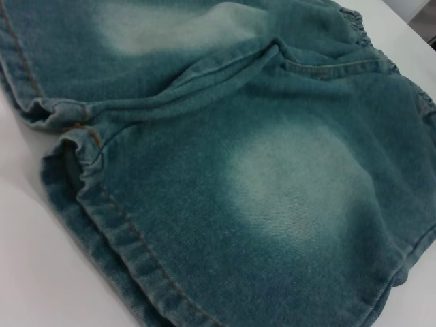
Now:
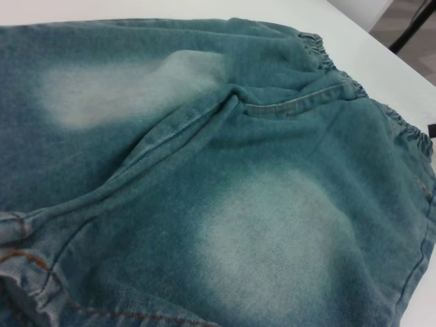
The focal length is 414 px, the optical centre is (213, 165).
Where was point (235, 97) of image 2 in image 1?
[276, 46]
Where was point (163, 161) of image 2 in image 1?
[205, 90]
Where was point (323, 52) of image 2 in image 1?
[361, 29]
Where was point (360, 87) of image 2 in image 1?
[395, 66]
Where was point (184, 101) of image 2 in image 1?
[227, 45]
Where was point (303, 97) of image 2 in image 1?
[339, 64]
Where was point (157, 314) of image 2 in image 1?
[188, 217]
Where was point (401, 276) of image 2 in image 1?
[415, 234]
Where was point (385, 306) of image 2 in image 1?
[397, 251]
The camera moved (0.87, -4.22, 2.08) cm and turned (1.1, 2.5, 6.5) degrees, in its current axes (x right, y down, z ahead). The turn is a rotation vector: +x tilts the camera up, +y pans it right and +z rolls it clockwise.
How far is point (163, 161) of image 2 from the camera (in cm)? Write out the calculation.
Same point in image 1: (205, 90)
Lens distortion: small
Corrected for the turn = (205, 90) rotated by (-1.1, -2.5, -6.5) degrees = (179, 100)
Disparity in y = 100 - 161 = -61 px
Pixels from centre = 100 - 165 = -65 px
Depth = (focal length · move down - pixels from centre · move ahead) / disparity = (414 · (-4.22) - (-65) · 2.08) / (-61) = (-1747.08 - (-135.2)) / (-61) = -1611.88 / (-61) = 26.4 cm
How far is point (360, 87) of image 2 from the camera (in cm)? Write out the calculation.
Same point in image 1: (395, 66)
Lens distortion: small
Corrected for the turn = (395, 66) rotated by (-1.1, -2.5, -6.5) degrees = (362, 58)
Disparity in y = 58 - 87 = -29 px
Pixels from centre = 58 - 165 = -107 px
Depth = (focal length · move down - pixels from centre · move ahead) / disparity = (414 · (-4.22) - (-107) · 2.08) / (-29) = (-1747.08 - (-222.56)) / (-29) = -1524.52 / (-29) = 52.6 cm
